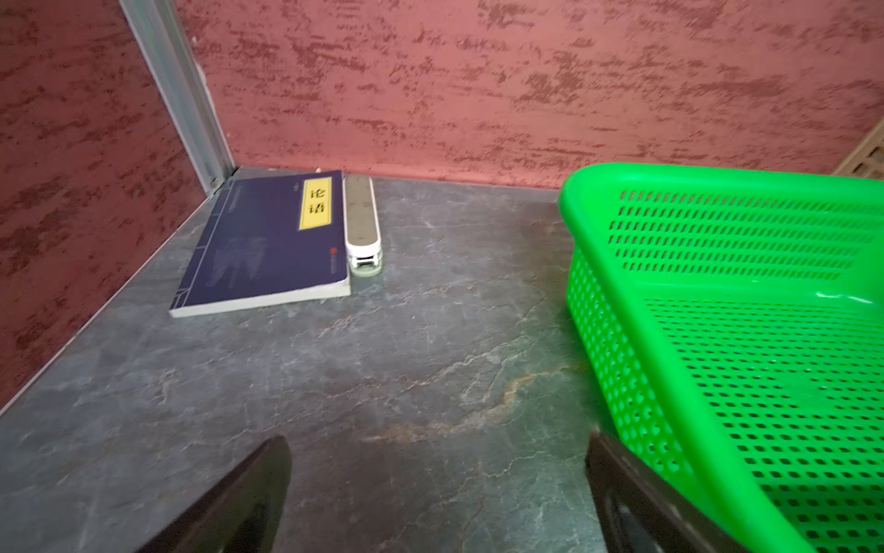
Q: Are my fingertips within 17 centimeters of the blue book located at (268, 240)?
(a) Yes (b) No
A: b
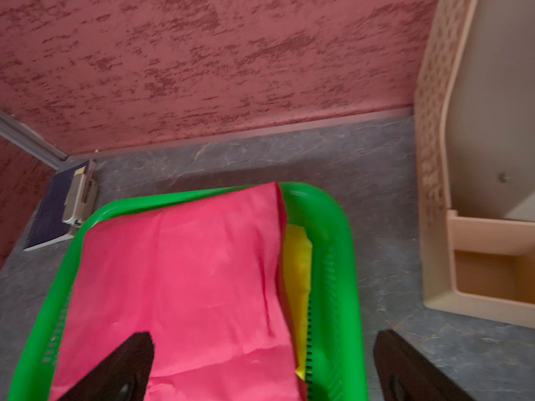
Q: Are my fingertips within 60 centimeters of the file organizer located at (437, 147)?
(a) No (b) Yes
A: b
